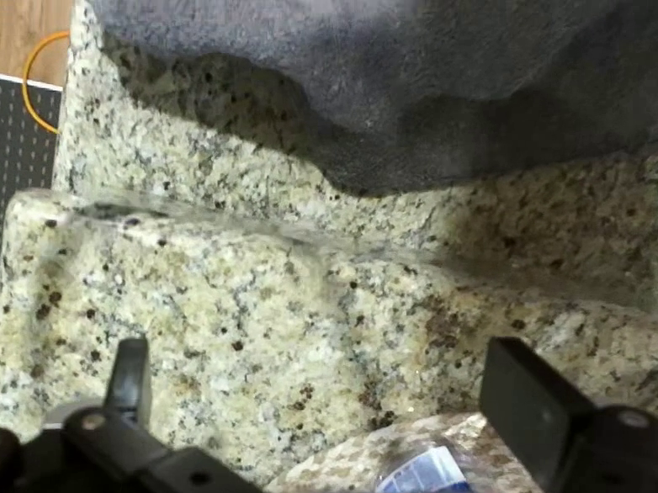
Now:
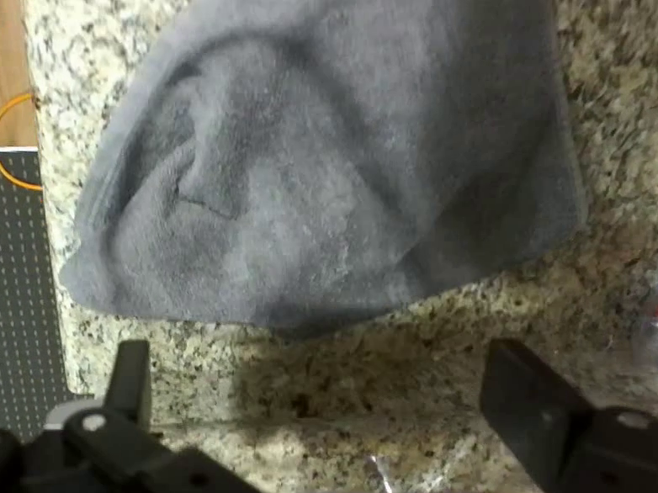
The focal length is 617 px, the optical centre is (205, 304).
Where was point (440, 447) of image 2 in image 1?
[534, 320]
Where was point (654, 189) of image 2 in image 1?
out of view
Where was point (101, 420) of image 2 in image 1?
on the gripper
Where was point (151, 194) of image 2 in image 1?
out of view
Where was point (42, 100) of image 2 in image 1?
out of view
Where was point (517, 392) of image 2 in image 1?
on the gripper
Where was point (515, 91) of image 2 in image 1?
out of view
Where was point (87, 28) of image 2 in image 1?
out of view
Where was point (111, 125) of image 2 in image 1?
out of view
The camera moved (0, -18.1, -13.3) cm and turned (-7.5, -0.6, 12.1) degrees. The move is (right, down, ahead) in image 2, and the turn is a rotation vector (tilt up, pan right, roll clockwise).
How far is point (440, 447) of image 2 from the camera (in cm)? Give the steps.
In image 1: (534, 320)
Lens distortion: small
Corrected for the turn = (534, 320) rotated by (7.5, 0.6, -12.1) degrees = (534, 168)
Parallax in y = 168 − 447 = -279 px
Pixels from centre = 168 − 304 = -136 px
Depth = (focal length × move down − pixels from centre × move ahead) ÷ parallax = (617 × (-18.1) − (-136) × (-13.3)) ÷ (-279) = (-11167.7 − 1808.8) ÷ (-279) = -12976.5 ÷ (-279) = 46.5 cm
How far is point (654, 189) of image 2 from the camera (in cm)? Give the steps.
In image 1: out of view, so can't triangulate
Depth by eye ≈ 50.9 cm
